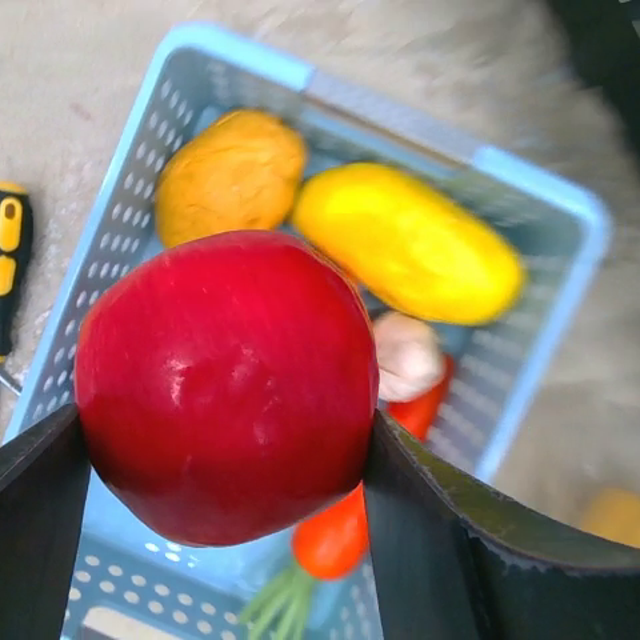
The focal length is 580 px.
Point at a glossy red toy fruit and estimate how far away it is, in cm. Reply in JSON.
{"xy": [224, 359], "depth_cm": 11.2}
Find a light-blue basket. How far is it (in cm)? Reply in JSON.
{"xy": [178, 587], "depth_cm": 34.0}
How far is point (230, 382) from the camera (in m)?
0.111
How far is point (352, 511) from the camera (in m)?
0.309
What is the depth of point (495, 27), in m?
0.318
